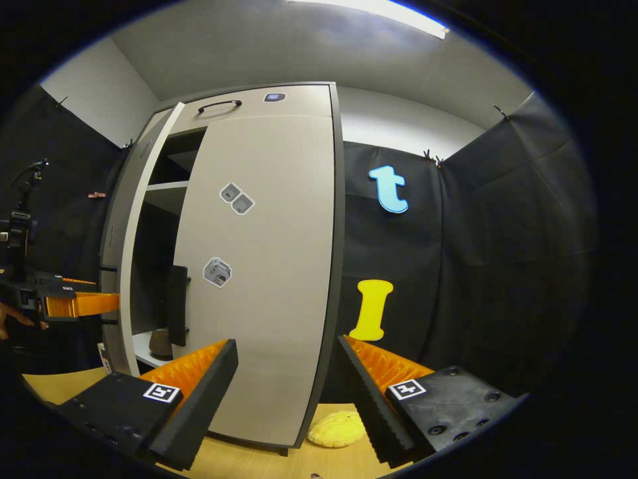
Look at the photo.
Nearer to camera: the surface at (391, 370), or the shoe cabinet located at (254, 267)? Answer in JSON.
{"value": "surface at (391, 370)"}
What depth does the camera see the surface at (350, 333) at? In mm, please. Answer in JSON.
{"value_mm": 817}
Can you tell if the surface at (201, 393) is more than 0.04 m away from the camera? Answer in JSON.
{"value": true}
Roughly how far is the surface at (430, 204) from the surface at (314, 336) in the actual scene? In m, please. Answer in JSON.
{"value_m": 0.966}
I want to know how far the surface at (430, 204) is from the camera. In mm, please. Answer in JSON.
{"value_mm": 963}
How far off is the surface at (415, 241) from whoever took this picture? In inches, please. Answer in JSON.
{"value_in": 36.1}
